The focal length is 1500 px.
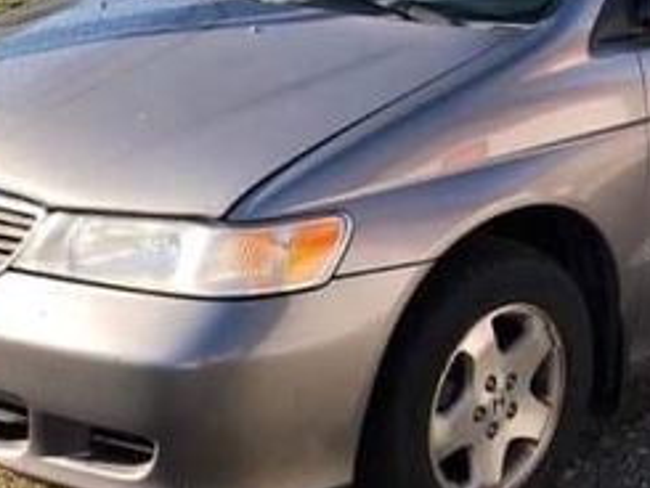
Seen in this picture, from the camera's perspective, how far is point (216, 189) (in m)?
2.88

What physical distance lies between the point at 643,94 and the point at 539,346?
0.65 meters

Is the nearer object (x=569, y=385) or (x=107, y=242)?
(x=107, y=242)

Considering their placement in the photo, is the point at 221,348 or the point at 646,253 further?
the point at 646,253

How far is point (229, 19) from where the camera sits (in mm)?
3600

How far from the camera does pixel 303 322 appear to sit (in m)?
2.86

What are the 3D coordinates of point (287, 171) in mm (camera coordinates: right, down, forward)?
(-72, -142, 2913)

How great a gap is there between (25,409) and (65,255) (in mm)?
333

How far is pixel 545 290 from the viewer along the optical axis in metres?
3.34

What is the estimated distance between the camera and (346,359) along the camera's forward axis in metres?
2.93

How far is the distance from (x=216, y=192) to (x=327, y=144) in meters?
0.26

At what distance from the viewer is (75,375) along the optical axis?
287 cm

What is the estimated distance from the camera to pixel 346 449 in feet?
9.87

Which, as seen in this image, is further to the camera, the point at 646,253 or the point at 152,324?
the point at 646,253

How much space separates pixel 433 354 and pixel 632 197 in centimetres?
74

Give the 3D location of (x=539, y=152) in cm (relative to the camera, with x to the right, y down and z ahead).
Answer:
(47, -20, 327)

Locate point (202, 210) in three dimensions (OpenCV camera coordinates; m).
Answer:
(-0.23, -0.06, 2.85)

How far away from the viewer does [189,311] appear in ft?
9.22

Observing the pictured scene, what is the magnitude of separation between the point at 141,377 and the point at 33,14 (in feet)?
4.90

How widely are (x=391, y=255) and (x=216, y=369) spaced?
17.0 inches

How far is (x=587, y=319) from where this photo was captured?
3.51 metres
